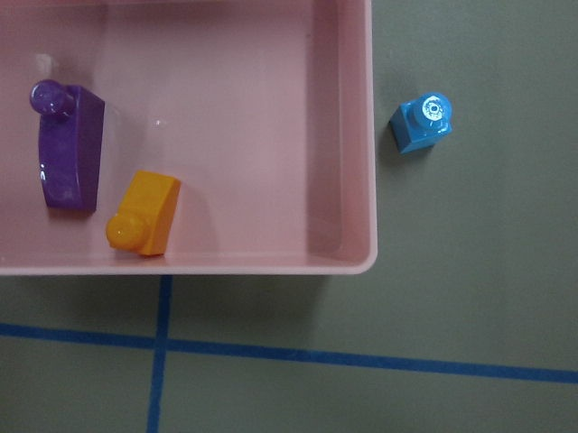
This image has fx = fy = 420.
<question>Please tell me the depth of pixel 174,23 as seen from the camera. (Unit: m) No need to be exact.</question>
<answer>Looks like 0.36 m.</answer>
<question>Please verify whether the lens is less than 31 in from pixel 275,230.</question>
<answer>Yes.</answer>
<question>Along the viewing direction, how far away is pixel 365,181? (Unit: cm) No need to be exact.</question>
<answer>I'd estimate 26 cm.</answer>
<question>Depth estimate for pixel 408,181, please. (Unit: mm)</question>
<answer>About 345 mm from the camera.</answer>
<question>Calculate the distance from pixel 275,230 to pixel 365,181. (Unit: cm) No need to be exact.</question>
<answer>~11 cm</answer>
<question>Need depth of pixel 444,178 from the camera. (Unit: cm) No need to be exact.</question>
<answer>Looks like 34 cm.</answer>
